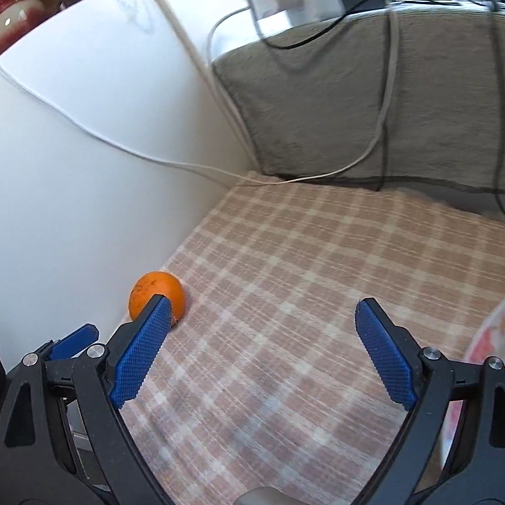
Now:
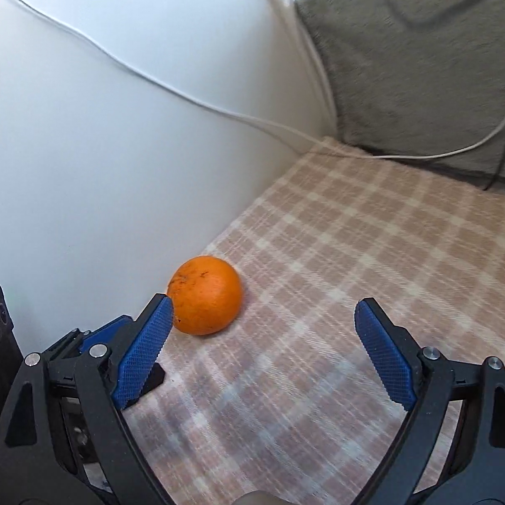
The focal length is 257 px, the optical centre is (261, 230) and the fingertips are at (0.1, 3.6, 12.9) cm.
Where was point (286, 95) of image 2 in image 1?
[212, 142]
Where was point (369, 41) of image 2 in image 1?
[267, 90]
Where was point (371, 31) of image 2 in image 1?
[267, 82]
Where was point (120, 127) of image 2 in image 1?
[85, 177]
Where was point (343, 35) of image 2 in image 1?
[249, 88]
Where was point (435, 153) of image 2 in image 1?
[336, 169]
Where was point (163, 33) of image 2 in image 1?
[111, 101]
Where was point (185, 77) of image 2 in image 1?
[132, 135]
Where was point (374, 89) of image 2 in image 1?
[278, 127]
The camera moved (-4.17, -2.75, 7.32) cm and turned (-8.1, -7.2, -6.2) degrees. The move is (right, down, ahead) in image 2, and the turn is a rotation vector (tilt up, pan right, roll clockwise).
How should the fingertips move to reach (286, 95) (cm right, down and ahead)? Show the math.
In image 1: (212, 142)
Lens distortion: too large to triangulate
Estimated depth ≈ 27.6 cm
Right of the camera ≈ 3.0 cm
Down from the camera ≈ -16.2 cm
From the fingertips = (right, down, depth) − fingertips = (3.0, -16.2, 27.6) − (0.1, 3.6, 12.9) = (2.9, -19.8, 14.7) cm
Would the fingertips close on that exact spot? no
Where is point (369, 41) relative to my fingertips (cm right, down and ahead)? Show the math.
In image 1: (267, 90)
Lens distortion: too large to triangulate
Estimated depth ≈ 17.9 cm
Right of the camera ≈ 10.3 cm
Down from the camera ≈ -18.1 cm
From the fingertips = (right, down, depth) − fingertips = (10.3, -18.1, 17.9) − (0.1, 3.6, 12.9) = (10.2, -21.7, 5.0) cm
Would the fingertips close on that exact spot? no
